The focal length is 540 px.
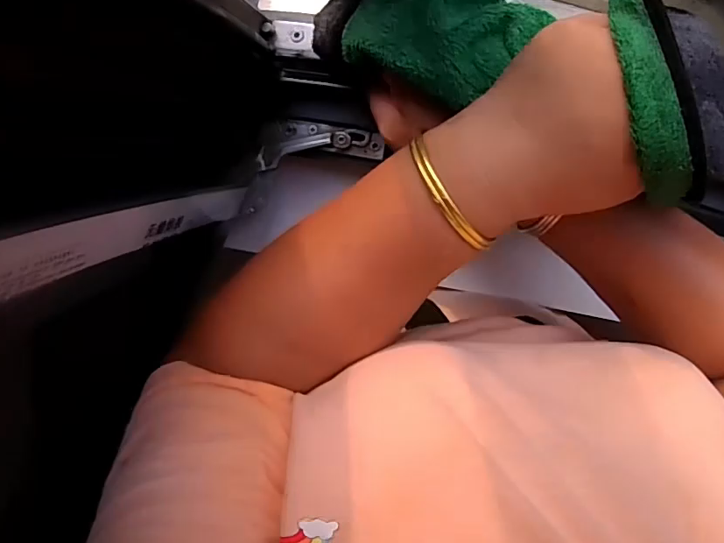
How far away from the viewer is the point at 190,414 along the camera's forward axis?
9.45 inches

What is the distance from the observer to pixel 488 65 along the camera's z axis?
0.25 meters

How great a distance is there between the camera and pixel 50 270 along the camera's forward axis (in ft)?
0.62

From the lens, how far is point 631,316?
29.8cm

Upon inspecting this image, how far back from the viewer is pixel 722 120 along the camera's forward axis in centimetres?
18.3

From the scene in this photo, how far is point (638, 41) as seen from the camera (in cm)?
18.0

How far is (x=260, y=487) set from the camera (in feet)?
0.71

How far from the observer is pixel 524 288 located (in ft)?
1.52

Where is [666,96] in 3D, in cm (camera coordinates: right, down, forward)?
(11.5, -6.8, 17.3)

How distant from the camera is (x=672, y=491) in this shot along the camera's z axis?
0.621 feet
